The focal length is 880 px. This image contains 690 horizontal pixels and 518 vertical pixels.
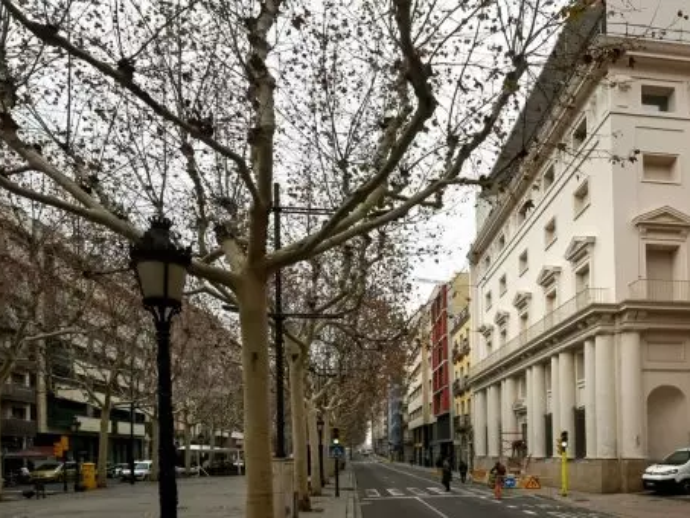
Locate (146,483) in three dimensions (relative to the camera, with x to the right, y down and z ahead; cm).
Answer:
(-1107, 1259, 4972)

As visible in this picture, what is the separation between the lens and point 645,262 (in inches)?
1320

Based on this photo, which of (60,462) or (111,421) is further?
(111,421)

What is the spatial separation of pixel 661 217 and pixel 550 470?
13653mm

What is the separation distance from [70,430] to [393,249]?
58.8 meters

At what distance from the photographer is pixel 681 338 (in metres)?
33.3

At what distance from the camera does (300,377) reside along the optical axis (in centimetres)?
2552

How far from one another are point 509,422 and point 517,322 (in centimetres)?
643

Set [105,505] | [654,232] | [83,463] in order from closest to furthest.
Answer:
[105,505], [654,232], [83,463]

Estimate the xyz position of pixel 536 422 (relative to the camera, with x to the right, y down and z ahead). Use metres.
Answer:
(9.80, 8.36, 44.38)

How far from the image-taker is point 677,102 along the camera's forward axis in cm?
3396

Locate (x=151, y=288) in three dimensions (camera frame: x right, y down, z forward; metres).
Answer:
(-1.78, 0.27, 8.19)

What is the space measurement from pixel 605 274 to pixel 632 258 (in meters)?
1.43

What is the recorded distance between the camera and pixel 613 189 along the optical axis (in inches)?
1305

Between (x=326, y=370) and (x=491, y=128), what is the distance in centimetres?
2523

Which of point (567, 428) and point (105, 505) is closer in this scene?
point (105, 505)

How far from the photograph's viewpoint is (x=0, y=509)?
26658 millimetres

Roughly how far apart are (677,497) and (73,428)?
48.6 m

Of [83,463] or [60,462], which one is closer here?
[83,463]

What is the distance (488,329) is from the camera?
6082 centimetres

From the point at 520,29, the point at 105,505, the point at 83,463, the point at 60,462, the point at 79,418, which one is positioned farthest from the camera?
the point at 79,418

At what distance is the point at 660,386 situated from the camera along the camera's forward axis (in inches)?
1307

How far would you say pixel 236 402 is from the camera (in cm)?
6450
